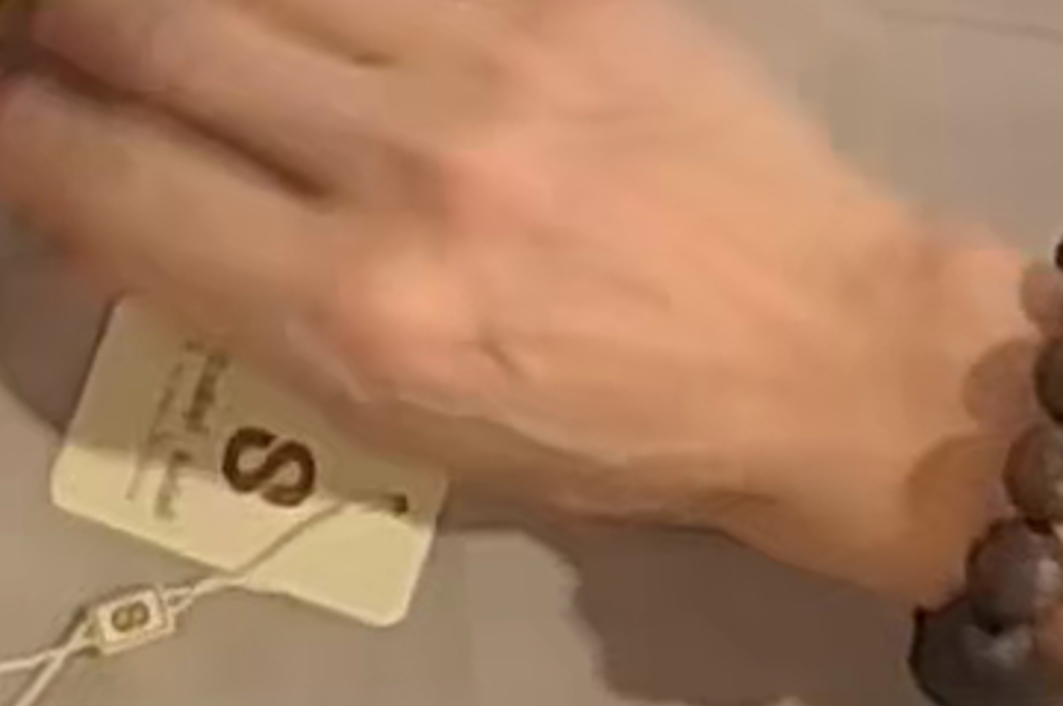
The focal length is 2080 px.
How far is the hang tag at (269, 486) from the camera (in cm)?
35.7
